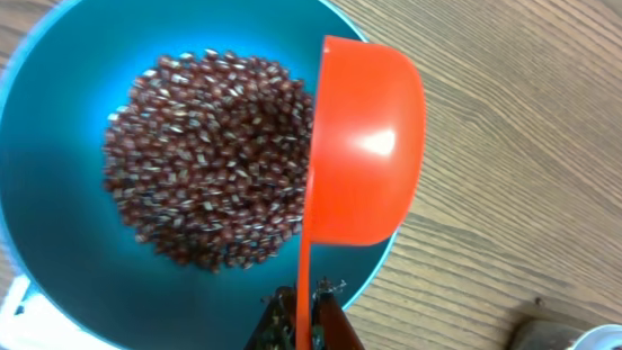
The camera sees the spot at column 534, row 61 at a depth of 314mm.
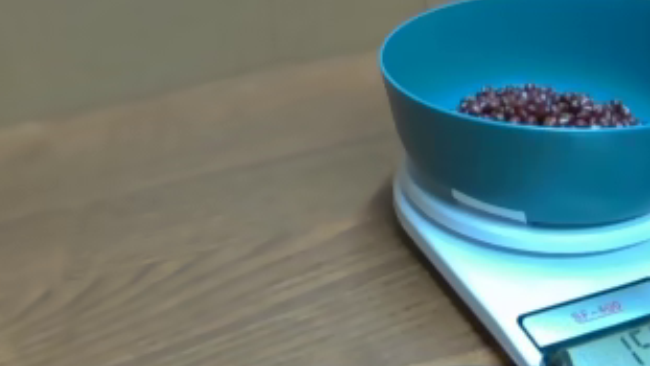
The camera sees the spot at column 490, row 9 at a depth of 420mm.
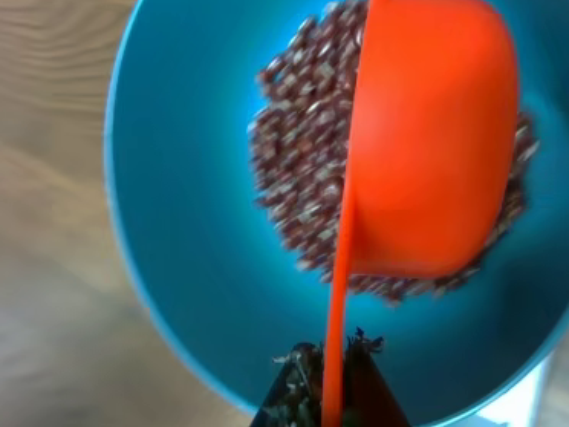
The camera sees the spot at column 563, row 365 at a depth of 199mm.
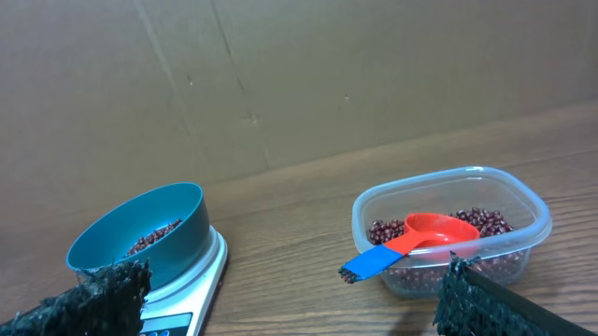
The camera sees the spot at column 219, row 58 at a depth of 575mm.
